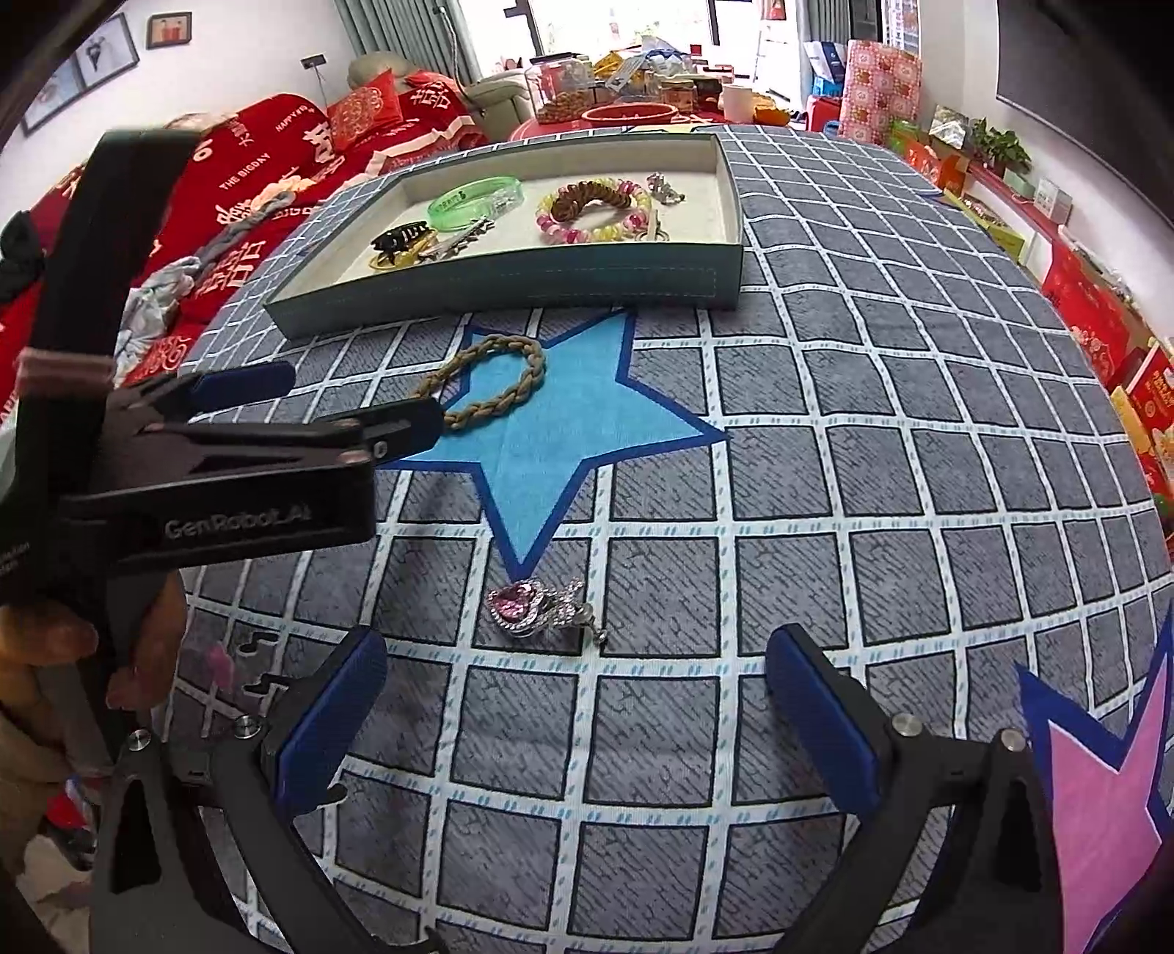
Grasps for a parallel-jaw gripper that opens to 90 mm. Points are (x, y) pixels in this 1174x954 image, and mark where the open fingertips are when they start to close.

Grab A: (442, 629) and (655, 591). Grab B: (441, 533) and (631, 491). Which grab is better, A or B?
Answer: A

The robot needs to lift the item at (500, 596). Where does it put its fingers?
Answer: [[460, 611], [635, 608]]

